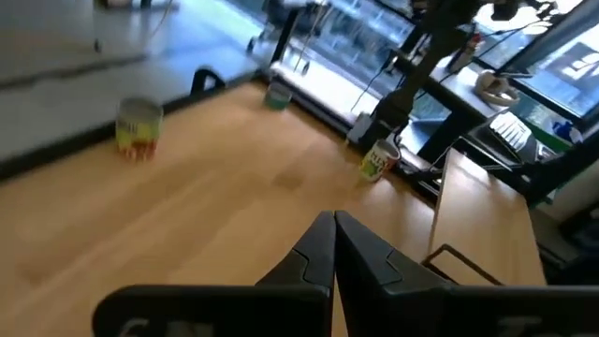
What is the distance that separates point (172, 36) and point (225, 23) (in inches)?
33.76

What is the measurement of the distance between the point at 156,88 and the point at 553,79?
10.417 ft

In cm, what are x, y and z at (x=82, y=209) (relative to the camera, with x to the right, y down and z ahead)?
(-29.5, 5.0, 40.3)

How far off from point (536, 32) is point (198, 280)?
118.3 centimetres

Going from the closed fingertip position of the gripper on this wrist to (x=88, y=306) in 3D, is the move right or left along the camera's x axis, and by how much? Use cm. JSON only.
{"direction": "left", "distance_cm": 24.7}

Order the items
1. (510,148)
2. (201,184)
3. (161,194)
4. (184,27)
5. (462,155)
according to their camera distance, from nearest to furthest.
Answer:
(161,194) → (201,184) → (462,155) → (510,148) → (184,27)

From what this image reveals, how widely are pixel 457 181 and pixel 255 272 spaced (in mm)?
418

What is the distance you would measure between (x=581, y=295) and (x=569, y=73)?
3.362 meters

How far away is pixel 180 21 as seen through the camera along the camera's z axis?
2.847 m

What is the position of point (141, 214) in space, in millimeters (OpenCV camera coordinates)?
(-231, 61, 433)

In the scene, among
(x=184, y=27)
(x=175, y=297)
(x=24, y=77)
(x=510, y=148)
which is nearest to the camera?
(x=175, y=297)

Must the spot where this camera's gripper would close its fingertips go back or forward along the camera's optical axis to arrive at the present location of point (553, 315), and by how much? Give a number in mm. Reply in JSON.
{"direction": "back", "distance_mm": 74}

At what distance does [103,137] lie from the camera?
49.1 centimetres

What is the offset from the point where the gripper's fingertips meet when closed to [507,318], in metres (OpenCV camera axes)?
(0.014, -0.002, -0.074)

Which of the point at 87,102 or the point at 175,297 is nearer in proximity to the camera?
the point at 175,297

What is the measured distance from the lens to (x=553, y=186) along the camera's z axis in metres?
0.653

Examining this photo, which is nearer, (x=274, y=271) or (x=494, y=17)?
(x=274, y=271)

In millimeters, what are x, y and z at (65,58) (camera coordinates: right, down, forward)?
(-1454, -696, 1834)

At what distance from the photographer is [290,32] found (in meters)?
2.067

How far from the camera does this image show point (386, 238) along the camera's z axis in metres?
0.614

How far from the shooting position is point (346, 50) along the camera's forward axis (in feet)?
10.744

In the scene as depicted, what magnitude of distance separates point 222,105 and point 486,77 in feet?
3.695

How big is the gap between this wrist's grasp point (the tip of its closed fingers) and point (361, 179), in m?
0.628

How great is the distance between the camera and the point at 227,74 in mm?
2552

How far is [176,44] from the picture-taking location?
2528mm

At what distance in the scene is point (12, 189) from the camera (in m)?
0.383

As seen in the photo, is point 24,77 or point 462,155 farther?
point 24,77
